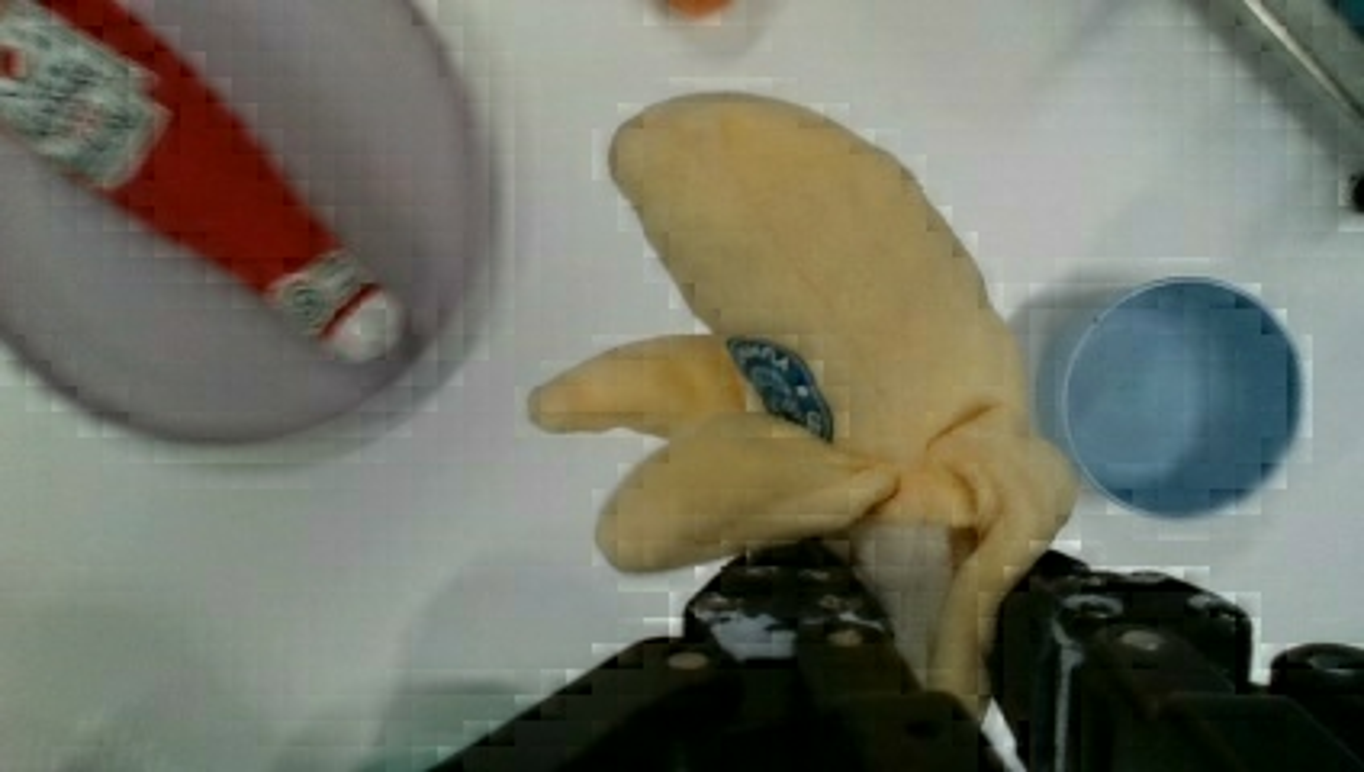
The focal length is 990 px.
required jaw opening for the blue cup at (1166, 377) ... 0.108 m
